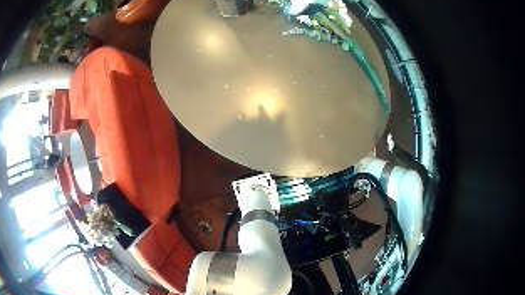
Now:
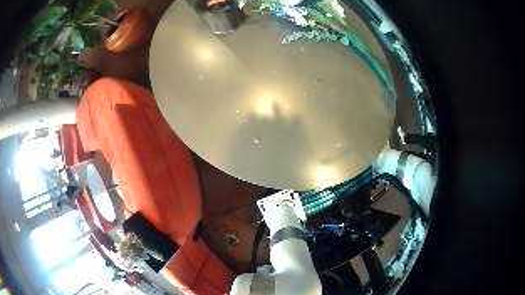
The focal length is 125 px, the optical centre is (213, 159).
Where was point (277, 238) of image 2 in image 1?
[248, 219]
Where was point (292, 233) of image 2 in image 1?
[264, 216]
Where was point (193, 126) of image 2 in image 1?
[183, 97]
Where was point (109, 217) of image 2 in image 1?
[87, 190]
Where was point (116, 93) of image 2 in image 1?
[114, 63]
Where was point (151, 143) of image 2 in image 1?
[139, 115]
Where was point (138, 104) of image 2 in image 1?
[133, 77]
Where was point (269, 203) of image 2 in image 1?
[245, 186]
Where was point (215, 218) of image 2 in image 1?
[191, 204]
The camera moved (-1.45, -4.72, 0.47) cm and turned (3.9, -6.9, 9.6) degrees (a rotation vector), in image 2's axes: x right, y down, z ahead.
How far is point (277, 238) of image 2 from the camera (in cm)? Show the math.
Match in image 1: (248, 219)
Lens distortion: too large to triangulate
Depth ≈ 24.7 cm
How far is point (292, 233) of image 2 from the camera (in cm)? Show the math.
Match in image 1: (264, 216)
Lens distortion: too large to triangulate
Depth ≈ 23.6 cm
